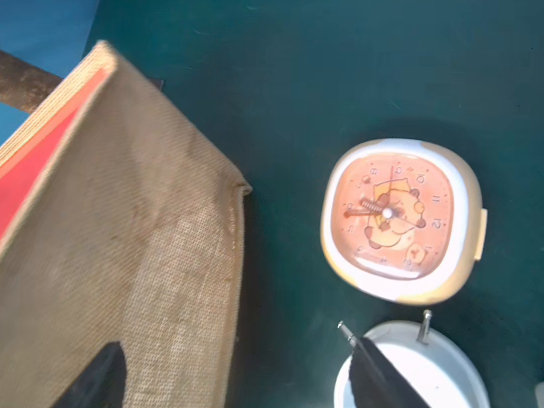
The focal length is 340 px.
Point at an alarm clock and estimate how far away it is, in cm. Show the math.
Position in the image: (404, 214)
Opposite edges: (392, 300), (415, 140)
Apparent span = √((415 - 392)² + (300 - 140)²) = 162 px
True span ≈ 9.8 cm
Distance = focal length · true span / apparent span = 340 · 9.8 / 162 = 20.6 cm
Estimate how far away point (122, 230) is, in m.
0.216
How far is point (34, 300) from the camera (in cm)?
16.5
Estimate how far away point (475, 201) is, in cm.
19.8
